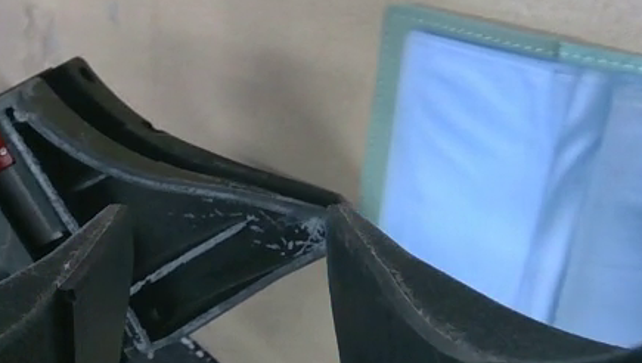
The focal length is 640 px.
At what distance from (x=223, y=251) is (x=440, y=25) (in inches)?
3.97

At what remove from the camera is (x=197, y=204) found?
212 millimetres

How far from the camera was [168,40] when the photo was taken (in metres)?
0.32

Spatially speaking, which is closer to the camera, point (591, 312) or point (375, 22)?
point (591, 312)

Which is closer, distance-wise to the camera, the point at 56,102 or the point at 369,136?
the point at 56,102

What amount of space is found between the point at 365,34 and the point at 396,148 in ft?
0.13

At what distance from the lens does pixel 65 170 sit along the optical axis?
0.20 meters

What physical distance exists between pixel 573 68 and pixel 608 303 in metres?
0.06

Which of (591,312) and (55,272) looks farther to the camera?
(591,312)

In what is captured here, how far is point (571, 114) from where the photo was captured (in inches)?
6.67

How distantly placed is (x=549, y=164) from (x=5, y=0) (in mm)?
491

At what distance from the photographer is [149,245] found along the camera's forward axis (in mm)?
212

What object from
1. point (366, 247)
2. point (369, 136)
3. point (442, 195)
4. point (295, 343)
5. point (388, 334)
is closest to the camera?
point (388, 334)

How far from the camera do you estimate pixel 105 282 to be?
0.368ft

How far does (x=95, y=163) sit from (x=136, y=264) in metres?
0.04

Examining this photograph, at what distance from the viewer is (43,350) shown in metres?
0.08

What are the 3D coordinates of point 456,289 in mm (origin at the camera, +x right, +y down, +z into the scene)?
(19, 16, 98)

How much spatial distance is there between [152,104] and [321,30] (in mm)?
144

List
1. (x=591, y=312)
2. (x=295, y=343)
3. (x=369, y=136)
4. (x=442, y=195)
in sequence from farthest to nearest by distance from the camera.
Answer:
(x=295, y=343), (x=369, y=136), (x=442, y=195), (x=591, y=312)

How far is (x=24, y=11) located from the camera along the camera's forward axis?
1.562 ft

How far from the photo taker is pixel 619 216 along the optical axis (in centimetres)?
17.2

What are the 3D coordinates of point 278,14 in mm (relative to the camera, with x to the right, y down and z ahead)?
(-17, -67, 252)

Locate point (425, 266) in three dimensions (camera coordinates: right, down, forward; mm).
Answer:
(16, 13, 107)
